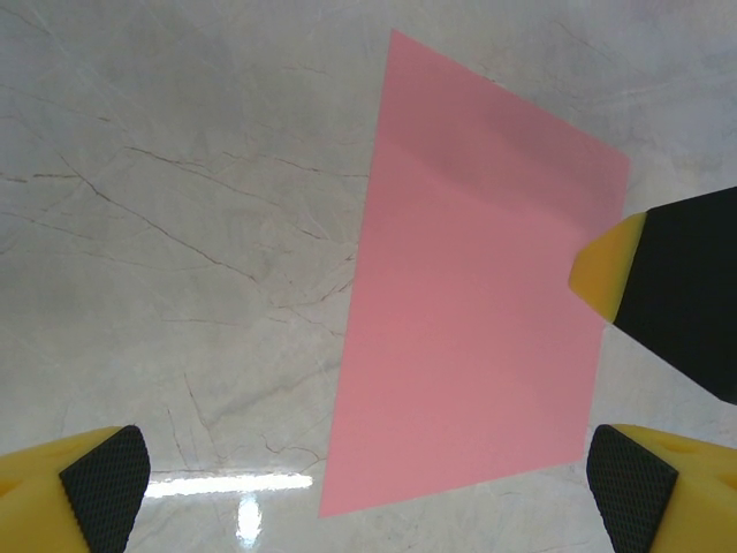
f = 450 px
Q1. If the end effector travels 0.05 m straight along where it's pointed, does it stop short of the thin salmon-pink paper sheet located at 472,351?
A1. yes

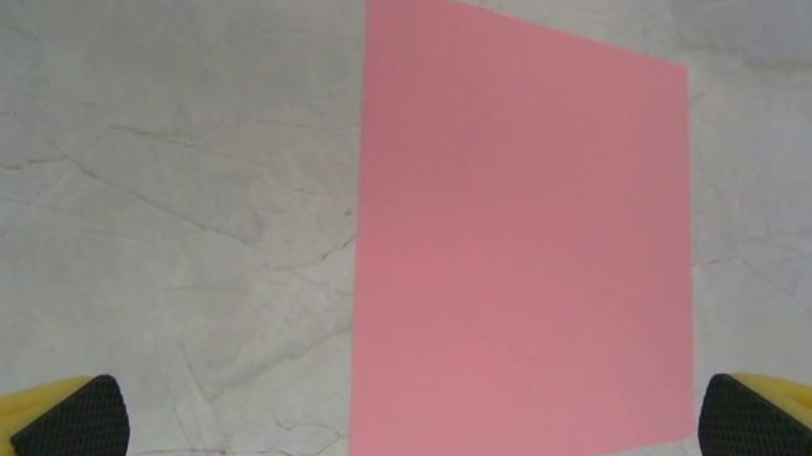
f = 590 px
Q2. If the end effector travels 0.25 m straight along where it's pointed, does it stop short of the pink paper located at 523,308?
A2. no

